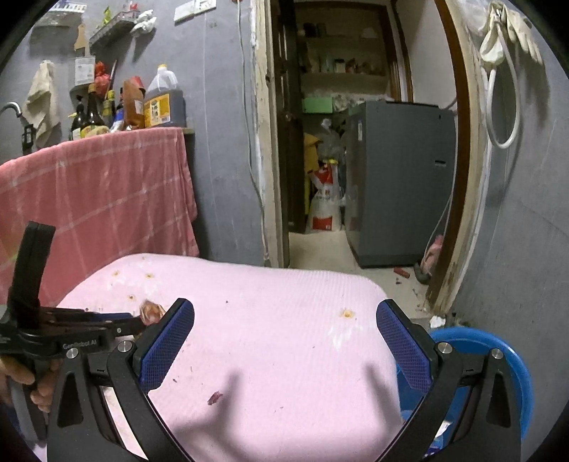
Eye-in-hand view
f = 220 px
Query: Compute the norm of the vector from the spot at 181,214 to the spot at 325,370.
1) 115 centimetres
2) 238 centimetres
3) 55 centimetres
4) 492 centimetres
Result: 3) 55 centimetres
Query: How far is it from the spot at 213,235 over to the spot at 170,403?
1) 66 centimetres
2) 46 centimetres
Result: 1) 66 centimetres
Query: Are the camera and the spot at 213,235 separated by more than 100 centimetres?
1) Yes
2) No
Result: 2) No
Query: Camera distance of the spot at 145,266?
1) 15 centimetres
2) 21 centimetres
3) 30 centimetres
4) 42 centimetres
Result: 3) 30 centimetres
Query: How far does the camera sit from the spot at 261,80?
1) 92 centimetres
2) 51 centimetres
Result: 2) 51 centimetres
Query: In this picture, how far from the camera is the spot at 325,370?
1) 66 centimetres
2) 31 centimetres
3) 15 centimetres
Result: 3) 15 centimetres
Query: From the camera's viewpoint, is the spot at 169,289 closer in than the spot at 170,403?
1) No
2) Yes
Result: 1) No
